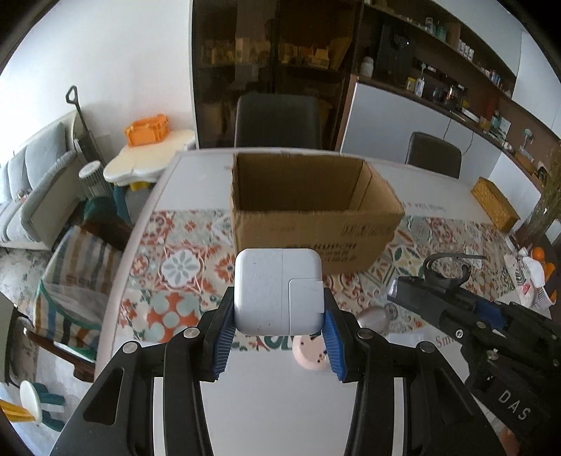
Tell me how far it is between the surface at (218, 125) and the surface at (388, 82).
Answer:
45.3 in.
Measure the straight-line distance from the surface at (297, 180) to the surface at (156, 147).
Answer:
48.9 in.
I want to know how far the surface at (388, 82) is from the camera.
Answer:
39.5 in.
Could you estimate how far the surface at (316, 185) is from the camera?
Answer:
15.0 in.
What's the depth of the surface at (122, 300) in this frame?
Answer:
11.6 in.
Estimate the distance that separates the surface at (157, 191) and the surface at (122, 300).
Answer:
11.8 in.
